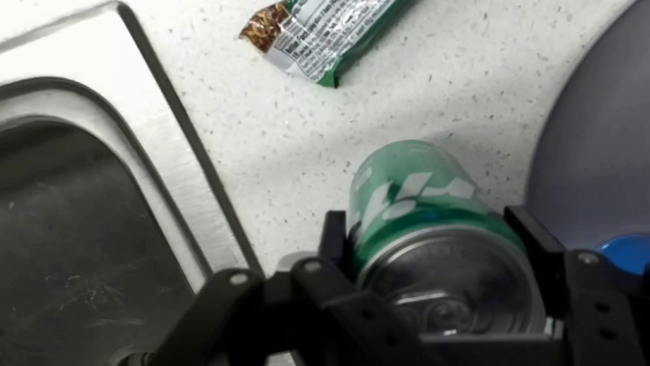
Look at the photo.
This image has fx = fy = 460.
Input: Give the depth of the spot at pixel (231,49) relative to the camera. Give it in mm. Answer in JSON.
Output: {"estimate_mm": 250}
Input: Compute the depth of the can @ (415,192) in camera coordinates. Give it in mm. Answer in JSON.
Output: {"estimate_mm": 144}
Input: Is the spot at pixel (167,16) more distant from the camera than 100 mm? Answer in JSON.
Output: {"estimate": true}
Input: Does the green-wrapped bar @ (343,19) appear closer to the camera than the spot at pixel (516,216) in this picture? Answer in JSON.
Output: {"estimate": false}
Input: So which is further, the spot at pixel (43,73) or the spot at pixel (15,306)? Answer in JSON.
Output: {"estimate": "spot at pixel (15,306)"}
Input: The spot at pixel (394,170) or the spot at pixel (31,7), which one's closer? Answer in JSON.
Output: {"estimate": "spot at pixel (394,170)"}
